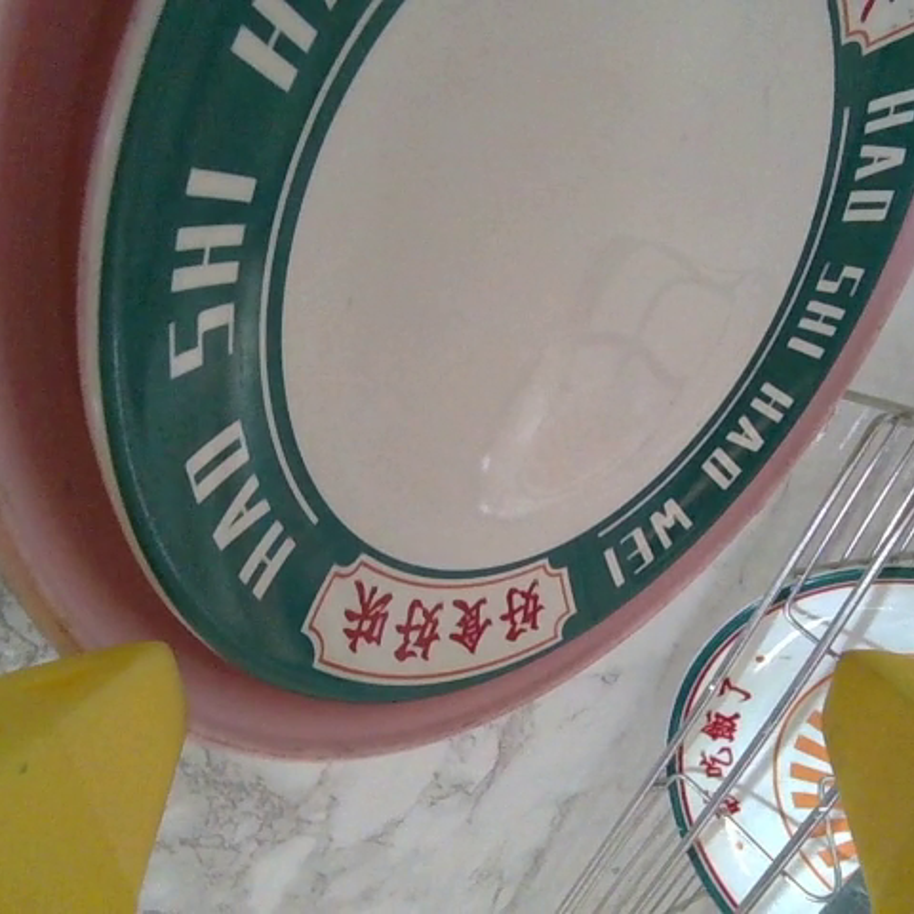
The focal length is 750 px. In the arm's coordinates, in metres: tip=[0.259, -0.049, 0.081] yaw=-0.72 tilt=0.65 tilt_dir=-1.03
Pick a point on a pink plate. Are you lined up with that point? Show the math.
Pink plate: pixel (23, 65)
Spot straight below the gripper: (334, 476)
Error right in the image ~ -0.024 m
Error up in the image ~ 0.070 m
Image right, in the arm's axes = (cos(yaw), sin(yaw)) = (cos(-0.72), sin(-0.72)) = (0.752, -0.659)
Image up, in the arm's axes = (-sin(yaw), cos(yaw)) = (0.659, 0.752)
Move = error right * image right + error up * image up = -0.024 * (0.752, -0.659) + 0.070 * (0.659, 0.752) = (0.028, 0.068) m
New position = tip + move = (0.259, -0.049) + (0.028, 0.068) = (0.287, 0.019) m
Distance to move = sqrt(0.028**2 + 0.068**2) = 0.074 m
Lined up (within 0.02 m)? 0.074 >= 0.02, so no
